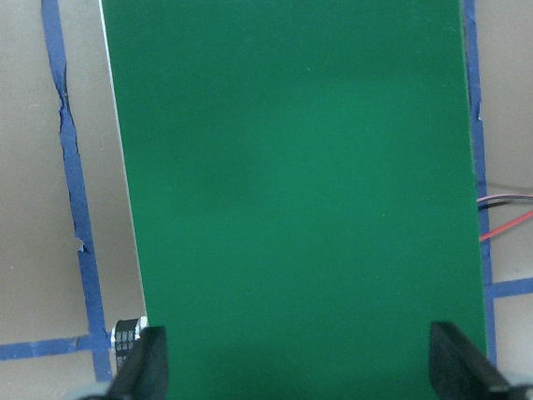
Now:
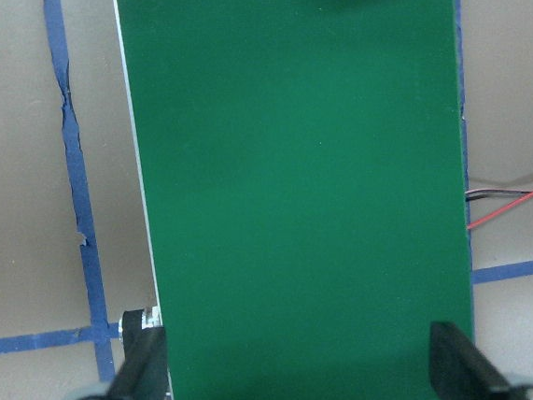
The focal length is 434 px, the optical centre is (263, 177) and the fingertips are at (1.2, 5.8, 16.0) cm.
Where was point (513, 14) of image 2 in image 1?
out of view
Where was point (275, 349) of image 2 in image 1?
[276, 359]
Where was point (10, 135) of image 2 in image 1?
[9, 139]
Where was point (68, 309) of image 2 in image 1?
[66, 317]
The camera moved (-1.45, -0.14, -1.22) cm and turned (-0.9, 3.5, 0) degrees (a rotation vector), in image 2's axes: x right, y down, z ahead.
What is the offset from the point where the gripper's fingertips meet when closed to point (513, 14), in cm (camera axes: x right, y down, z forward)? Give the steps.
Same point in image 1: out of view, so can't triangulate
Estimated depth ≈ 27.4 cm
Right of the camera = (x - centre x) * depth / focal length = (513 - 263) * 27.4 / 434 = 15.8 cm
Down from the camera = (y - centre y) * depth / focal length = (14 - 177) * 27.4 / 434 = -10.3 cm
Offset = (right, down, depth) - fingertips = (15.8, -10.3, 27.4) - (1.2, 5.8, 16.0) = (14.6, -16.1, 11.4) cm
Between the fingers? no
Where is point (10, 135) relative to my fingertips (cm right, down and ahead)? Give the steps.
Same point in image 1: (9, 139)
Lens distortion: small
With the camera's turn undone = (9, 139) rotated by (0.9, -3.5, 0) degrees = (-28, 130)
Shift in x = -28 - 10 = -38 px
Pixels from centre = -28 - 263 = -291 px
Depth = (focal length * move right - pixels from centre * move ahead) / shift = (434 * (-1.45) - (-291) * (-1.22)) / (-38) = (-629.3 - 355.02) / (-38) = -984.32 / (-38) = 25.9 cm
Right of the camera = (x - centre x) * depth / focal length = (10 - 263) * 25.9 / 434 = -15.1 cm
Down from the camera = (y - centre y) * depth / focal length = (135 - 177) * 25.9 / 434 = -2.5 cm
Offset = (right, down, depth) - fingertips = (-15.1, -2.5, 25.9) - (1.2, 5.8, 16.0) = (-16.3, -8.3, 9.9) cm
Between the fingers? no
